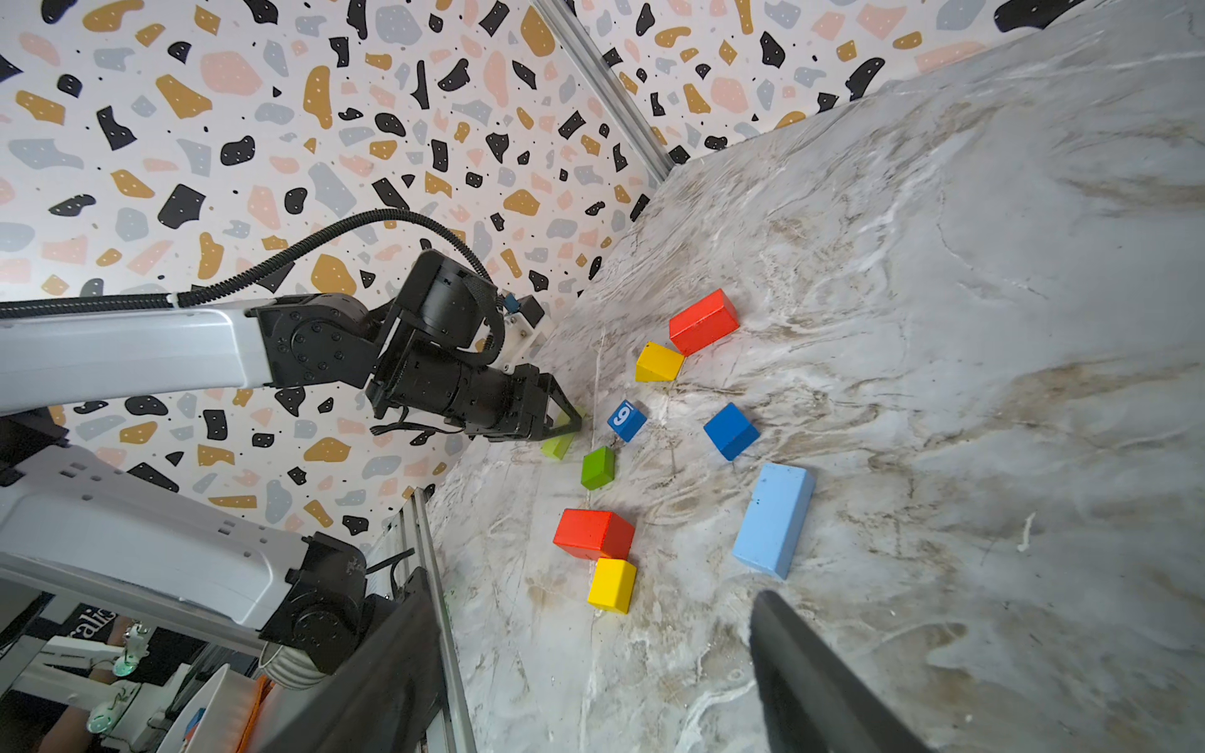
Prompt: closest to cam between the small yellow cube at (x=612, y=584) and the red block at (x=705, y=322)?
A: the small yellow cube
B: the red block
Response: A

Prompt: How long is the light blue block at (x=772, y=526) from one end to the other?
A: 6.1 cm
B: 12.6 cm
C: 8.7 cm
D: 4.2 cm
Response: A

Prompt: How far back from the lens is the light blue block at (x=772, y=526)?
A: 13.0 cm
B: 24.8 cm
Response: B

